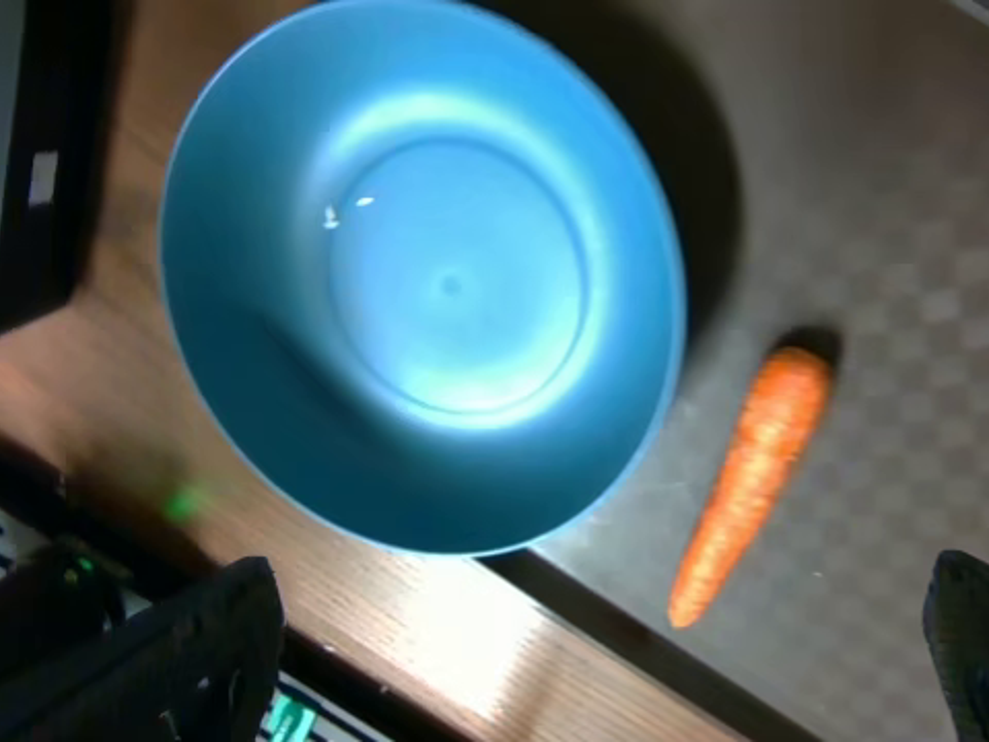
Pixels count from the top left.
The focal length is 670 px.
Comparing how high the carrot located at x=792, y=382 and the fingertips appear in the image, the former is higher.
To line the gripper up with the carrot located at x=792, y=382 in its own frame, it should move 7.2 centimeters right and 3.3 centimeters down.
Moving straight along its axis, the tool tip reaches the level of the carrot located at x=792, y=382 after 14.4 centimeters.
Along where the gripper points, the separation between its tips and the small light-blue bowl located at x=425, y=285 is 20.0 centimeters.
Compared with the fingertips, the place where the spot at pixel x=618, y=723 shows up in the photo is lower.
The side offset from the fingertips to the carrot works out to 7.2 centimeters right.
